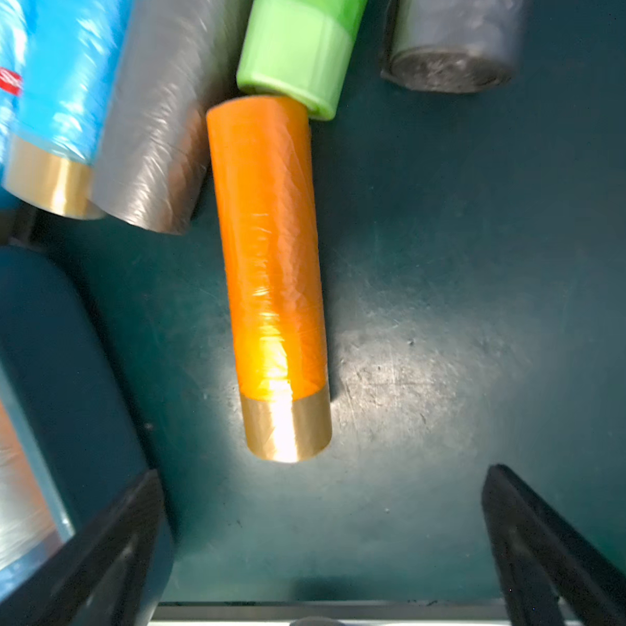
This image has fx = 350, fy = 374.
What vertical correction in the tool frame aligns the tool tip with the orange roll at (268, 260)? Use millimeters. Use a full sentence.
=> The gripper's vertical error to the orange roll at (268, 260), expressed in its own frame, is 34 mm up.
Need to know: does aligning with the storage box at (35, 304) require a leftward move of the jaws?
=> yes
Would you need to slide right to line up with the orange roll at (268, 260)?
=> no
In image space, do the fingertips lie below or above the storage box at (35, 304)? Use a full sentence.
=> In the 2D image, the fingertips are below the storage box at (35, 304).
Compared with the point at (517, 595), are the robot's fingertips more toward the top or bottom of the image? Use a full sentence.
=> The robot's fingertips are nearer the top of the image than the point at (517, 595).
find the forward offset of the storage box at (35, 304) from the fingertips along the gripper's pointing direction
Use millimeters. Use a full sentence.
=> The gripper's remaining advance to be level with the storage box at (35, 304) is 91 mm.
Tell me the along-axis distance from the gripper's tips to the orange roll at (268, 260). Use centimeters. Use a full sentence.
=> Only counting the approach direction, the orange roll at (268, 260) is forward of the fingertip plane by 8.0 cm.
